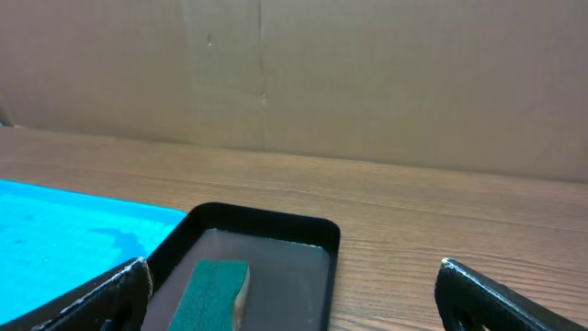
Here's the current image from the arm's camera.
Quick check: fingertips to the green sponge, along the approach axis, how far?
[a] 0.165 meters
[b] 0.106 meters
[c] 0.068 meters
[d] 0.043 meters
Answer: [b]
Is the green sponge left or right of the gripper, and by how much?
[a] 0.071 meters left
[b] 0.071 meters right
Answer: [a]
